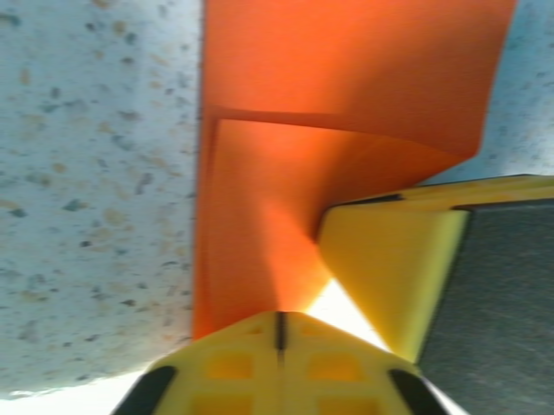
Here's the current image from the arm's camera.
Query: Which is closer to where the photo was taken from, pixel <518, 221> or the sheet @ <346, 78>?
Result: pixel <518, 221>
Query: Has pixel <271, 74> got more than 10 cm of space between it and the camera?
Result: nope
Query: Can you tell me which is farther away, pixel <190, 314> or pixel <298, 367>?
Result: pixel <190, 314>
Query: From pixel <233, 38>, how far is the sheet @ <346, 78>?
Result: 3.2 cm
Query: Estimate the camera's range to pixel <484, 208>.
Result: 6.3 cm
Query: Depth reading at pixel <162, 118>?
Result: 6.8 cm
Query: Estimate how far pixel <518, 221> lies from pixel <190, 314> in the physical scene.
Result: 7.7 cm
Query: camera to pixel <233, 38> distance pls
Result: 6.9 cm
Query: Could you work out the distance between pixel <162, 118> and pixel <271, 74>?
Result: 2.6 cm
